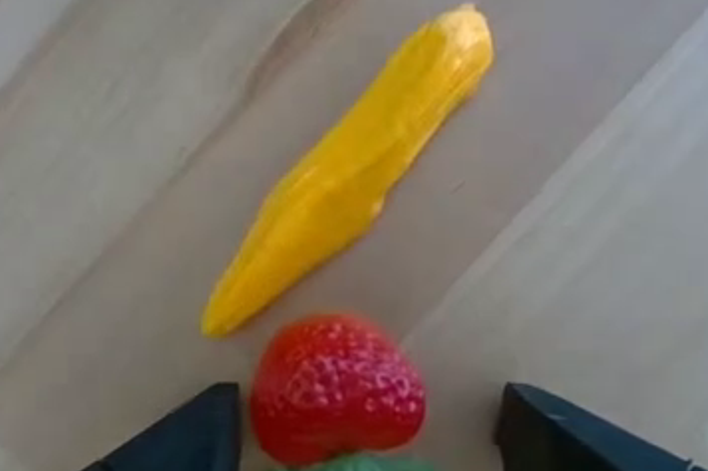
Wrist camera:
Input: Distance of the small red strawberry @ (335, 392) from the lens in centimeters? Roughly is fine. Don't use digits.
Output: nine centimetres
